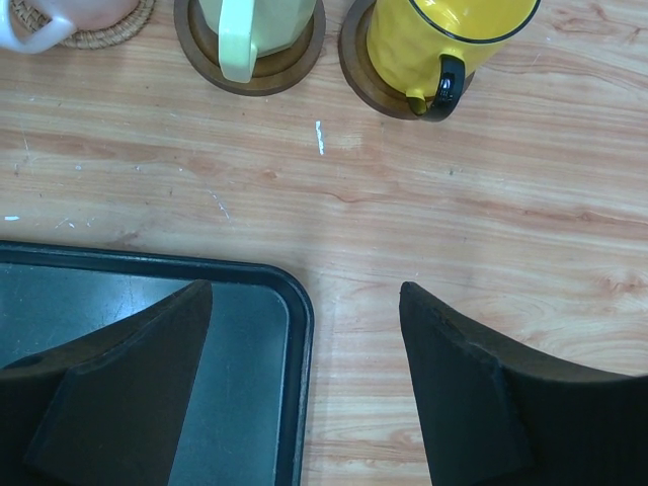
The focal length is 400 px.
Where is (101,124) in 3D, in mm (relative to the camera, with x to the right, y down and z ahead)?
(-155, -82, 275)

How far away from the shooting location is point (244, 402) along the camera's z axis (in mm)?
275

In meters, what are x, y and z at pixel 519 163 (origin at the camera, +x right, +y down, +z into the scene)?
(0.163, -0.063, 0.320)

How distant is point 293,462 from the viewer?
25.7cm

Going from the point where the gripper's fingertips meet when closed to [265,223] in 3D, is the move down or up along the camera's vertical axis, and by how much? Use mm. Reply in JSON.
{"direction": "up", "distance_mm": 32}

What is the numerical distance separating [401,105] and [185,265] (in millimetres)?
196

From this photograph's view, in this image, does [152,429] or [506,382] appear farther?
[152,429]

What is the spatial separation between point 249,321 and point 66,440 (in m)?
0.215

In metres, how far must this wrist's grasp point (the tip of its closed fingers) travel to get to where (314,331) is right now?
0.145

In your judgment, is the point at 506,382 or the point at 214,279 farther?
the point at 214,279

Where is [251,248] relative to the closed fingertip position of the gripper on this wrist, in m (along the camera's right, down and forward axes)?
(-0.044, -0.014, 0.135)

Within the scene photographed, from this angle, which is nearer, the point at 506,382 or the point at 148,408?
the point at 506,382

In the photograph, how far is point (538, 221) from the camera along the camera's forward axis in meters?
0.319

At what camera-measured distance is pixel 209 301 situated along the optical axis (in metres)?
0.148

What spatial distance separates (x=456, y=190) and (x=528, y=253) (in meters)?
0.078

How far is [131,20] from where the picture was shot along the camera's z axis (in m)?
0.276

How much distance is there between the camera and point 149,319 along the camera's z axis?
4.05 inches

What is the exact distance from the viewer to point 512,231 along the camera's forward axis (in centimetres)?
31.5

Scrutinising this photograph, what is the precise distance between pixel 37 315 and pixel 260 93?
0.216 m

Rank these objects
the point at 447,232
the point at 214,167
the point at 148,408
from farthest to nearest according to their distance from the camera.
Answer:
1. the point at 447,232
2. the point at 214,167
3. the point at 148,408

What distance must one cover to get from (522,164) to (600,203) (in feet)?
0.254

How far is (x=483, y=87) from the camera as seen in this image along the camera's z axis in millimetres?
320

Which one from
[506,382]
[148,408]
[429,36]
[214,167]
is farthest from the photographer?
[214,167]

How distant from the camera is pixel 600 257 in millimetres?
325

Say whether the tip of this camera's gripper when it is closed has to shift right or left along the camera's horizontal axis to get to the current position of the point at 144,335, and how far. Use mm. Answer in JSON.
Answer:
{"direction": "left", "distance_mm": 36}

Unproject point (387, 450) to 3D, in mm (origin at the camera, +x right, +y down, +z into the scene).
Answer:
(49, 154, 288)

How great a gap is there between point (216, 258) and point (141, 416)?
0.634ft
